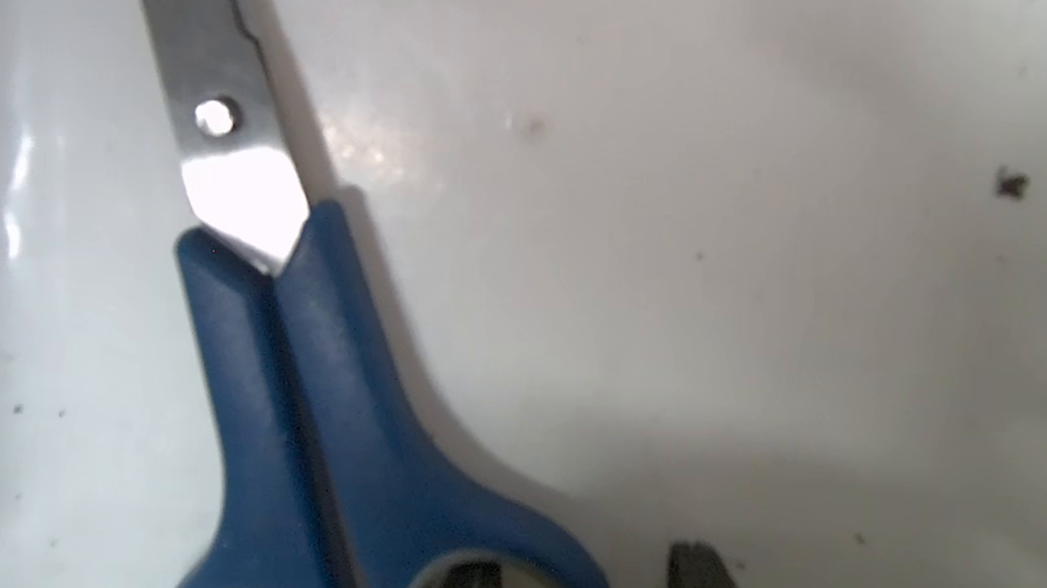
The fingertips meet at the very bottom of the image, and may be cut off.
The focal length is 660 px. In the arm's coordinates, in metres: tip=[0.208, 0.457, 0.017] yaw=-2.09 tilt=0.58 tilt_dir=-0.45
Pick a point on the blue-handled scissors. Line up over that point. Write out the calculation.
Blue-handled scissors: at (349, 509)
Spot straight below the gripper: (576, 583)
Gap right in the picture: about -0.032 m
Gap up in the picture: about 0.010 m
Picture right, in the arm's axes = (cos(yaw), sin(yaw)) = (cos(-2.09), sin(-2.09)) = (-0.496, -0.868)
Picture up, in the arm's axes = (-sin(yaw), cos(yaw)) = (0.868, -0.496)
Move = gap right * picture right + gap up * picture up = -0.032 * (-0.496, -0.868) + 0.010 * (0.868, -0.496) = (0.025, 0.023) m
Target = tip + move = (0.208, 0.457) + (0.025, 0.023) = (0.233, 0.480) m
Length of the move = sqrt(0.025^2 + 0.023^2) = 0.034 m
Lined up before moving (within 0.02 m)? 0.034 >= 0.02, so no
